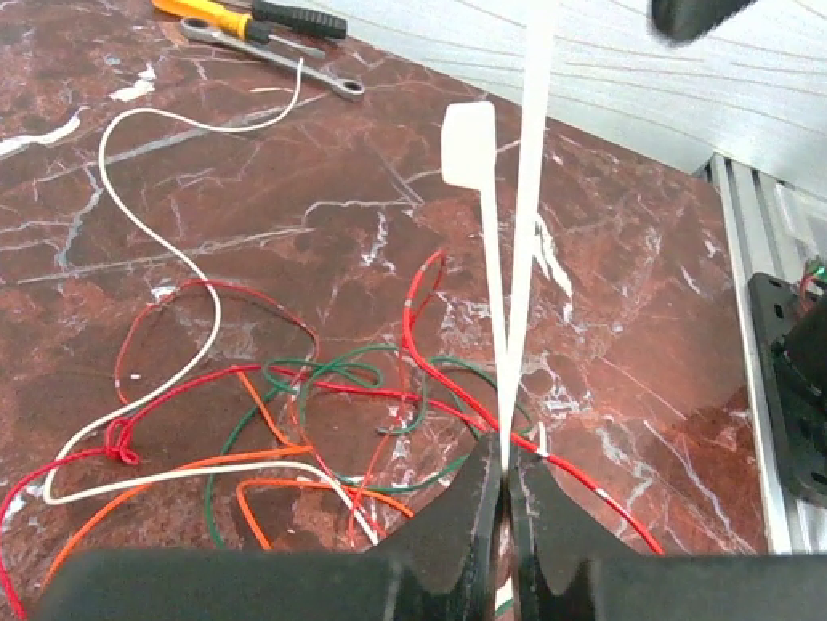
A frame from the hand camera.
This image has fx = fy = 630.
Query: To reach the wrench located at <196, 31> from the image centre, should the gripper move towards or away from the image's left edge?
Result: towards
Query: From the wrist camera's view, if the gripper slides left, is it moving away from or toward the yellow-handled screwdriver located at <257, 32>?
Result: toward
